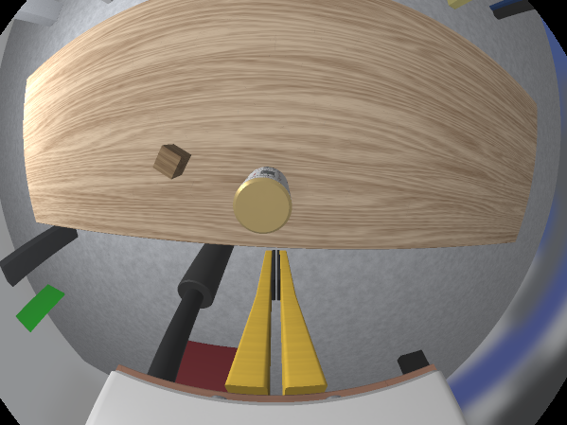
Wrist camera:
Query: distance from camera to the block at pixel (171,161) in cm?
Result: 29.0cm
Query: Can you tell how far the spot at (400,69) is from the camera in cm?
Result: 27.8cm
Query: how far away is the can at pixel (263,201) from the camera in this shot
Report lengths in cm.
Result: 24.7cm
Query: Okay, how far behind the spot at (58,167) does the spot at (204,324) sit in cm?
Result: 115.8cm
